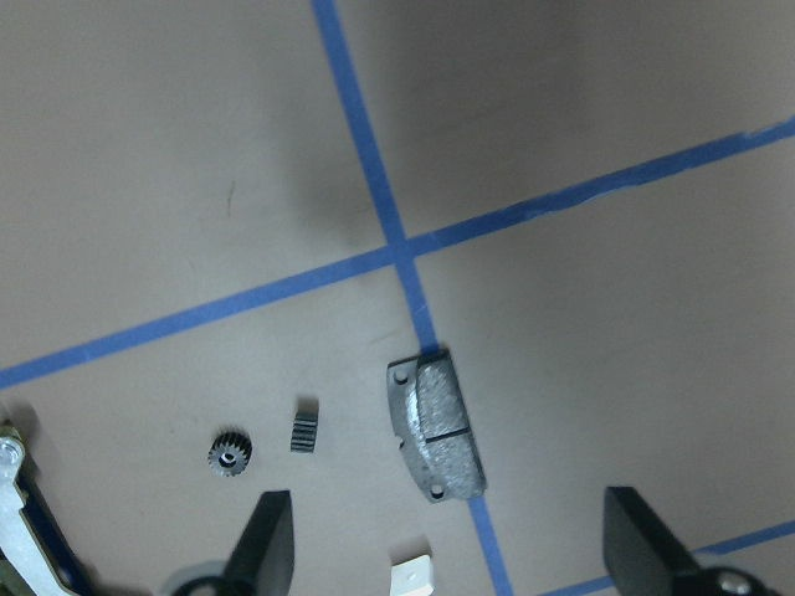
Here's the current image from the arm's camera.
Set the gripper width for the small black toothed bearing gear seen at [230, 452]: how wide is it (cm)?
2.1cm wide.
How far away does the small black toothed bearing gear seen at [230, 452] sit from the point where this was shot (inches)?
I'd estimate 12.2in.
